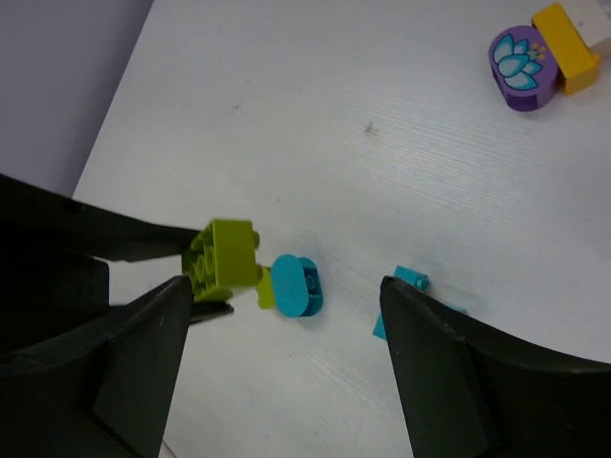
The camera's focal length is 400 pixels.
Q1. If the yellow brick located at (578, 64) were slid straight toward the long lime green brick located at (219, 262), would it move right or left across the image?
A1. left

Q2. A cursor meant for the long lime green brick located at (219, 262) was placed on the purple lego located at (522, 61) by mistake. Which direction, as seen in this photo, corrects it: left or right?
A2. left

Q3. If the gripper always grabs whichever remaining object is closest to the camera, would it grab the long lime green brick located at (219, 262) earlier than the yellow brick located at (578, 64)?
A3. yes

